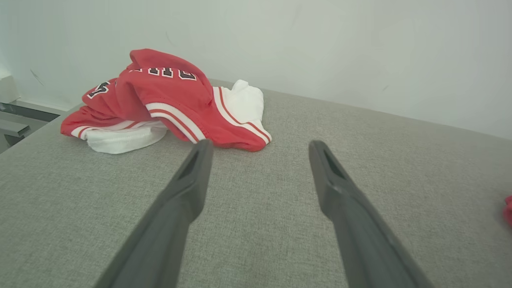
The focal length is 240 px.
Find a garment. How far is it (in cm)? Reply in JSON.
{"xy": [160, 96], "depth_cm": 25.0}
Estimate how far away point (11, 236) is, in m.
0.182
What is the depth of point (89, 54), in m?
0.681
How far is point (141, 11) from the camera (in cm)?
60.2
